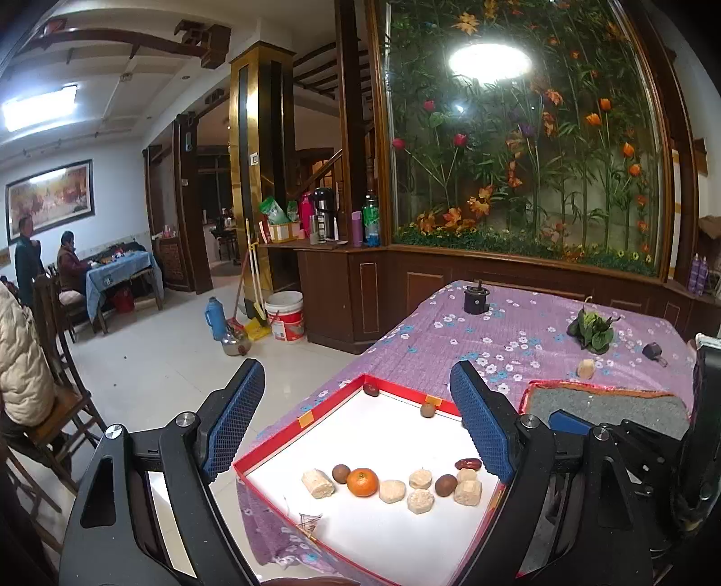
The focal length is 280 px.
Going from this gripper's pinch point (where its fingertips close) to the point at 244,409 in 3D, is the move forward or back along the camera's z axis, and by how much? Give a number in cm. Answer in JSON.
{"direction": "back", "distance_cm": 3.6}

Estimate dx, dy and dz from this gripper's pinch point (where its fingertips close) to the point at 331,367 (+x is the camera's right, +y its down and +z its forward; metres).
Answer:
(-0.164, 0.449, 1.676)

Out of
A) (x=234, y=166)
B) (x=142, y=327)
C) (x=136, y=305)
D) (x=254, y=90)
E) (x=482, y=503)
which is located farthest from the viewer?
(x=136, y=305)

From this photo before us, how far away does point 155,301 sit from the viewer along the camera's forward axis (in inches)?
119.00

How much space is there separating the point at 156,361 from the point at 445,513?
238.3 centimetres

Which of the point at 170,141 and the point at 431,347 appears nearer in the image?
the point at 431,347

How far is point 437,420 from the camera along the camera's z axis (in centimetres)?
36.1

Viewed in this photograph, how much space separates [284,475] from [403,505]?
0.465ft

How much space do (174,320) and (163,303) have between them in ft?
2.661

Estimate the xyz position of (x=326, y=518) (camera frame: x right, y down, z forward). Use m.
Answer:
(-0.031, 0.231, 0.217)

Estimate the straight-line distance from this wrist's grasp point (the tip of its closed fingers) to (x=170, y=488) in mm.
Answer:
98

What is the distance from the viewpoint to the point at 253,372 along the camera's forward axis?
105mm

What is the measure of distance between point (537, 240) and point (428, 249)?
66.3cm

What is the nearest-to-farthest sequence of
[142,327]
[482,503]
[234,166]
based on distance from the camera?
1. [482,503]
2. [234,166]
3. [142,327]

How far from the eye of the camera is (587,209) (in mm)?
1102

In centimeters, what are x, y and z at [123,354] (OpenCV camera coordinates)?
(-215.5, 55.9, 185.1)

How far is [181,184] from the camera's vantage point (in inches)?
115.74

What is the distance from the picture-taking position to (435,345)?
1.871 ft

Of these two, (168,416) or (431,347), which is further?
(168,416)

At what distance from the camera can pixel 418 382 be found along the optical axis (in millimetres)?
459

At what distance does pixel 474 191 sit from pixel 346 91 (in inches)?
42.11

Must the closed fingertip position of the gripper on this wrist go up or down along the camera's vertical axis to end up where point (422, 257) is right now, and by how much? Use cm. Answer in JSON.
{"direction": "up", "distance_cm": 25.8}

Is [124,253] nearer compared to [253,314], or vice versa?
[253,314]

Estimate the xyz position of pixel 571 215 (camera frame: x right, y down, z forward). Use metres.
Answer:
(1.212, -0.447, 1.169)

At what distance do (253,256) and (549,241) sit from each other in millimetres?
2127

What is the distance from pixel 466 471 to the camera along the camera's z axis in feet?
0.825

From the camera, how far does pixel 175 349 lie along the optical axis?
2.010m
